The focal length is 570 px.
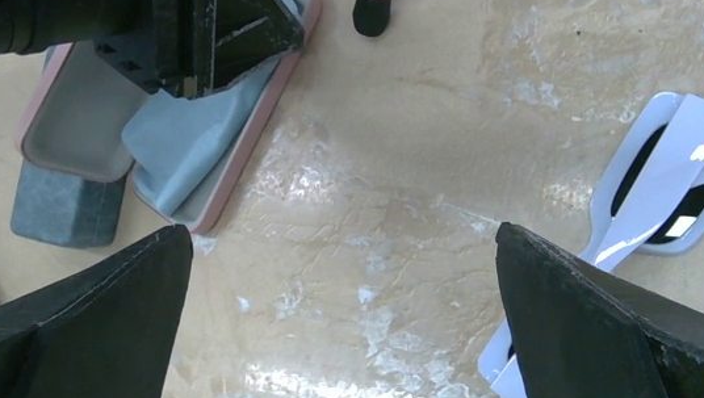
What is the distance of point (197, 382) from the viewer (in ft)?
1.097

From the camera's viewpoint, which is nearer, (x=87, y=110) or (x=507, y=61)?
(x=507, y=61)

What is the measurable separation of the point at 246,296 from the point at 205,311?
3.1 centimetres

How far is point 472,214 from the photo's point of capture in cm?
27.4

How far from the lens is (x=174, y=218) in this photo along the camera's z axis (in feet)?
1.123

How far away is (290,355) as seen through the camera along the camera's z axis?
30.9 cm

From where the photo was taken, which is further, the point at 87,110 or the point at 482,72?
the point at 87,110

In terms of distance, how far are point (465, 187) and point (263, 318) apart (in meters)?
0.134

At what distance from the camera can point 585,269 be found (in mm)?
109

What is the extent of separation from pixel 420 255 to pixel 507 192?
0.052 metres

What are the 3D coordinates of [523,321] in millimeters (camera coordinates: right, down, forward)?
(38, 27, 130)

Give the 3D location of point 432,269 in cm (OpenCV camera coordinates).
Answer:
(3.9, 3.4, 28.0)

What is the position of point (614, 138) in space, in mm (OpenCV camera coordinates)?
(115, -27, 250)

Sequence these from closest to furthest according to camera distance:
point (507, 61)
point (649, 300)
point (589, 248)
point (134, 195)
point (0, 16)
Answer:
point (649, 300)
point (0, 16)
point (589, 248)
point (507, 61)
point (134, 195)

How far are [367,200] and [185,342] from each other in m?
0.142

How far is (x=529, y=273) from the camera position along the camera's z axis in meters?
0.125

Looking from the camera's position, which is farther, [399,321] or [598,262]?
[399,321]

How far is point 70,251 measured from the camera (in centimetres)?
39.7

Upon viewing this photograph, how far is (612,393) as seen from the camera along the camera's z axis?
0.086 meters

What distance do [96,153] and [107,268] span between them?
0.844 ft

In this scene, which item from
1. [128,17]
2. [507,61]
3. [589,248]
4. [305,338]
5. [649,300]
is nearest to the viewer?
[649,300]

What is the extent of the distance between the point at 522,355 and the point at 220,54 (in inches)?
7.37

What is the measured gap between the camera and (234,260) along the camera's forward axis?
333mm
